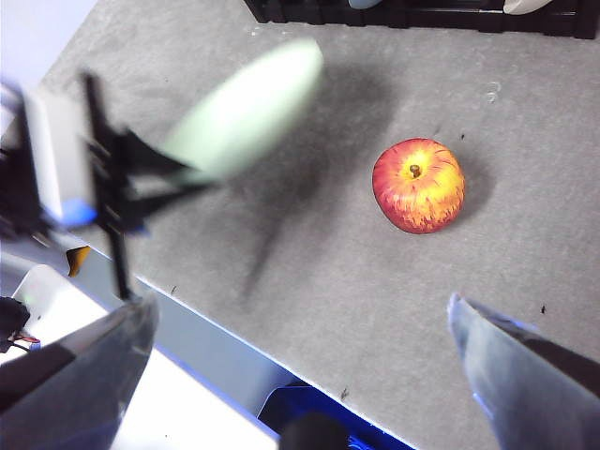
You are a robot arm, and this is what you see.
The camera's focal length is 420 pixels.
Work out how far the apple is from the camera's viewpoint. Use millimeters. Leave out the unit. 324
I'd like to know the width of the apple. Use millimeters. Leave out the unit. 65
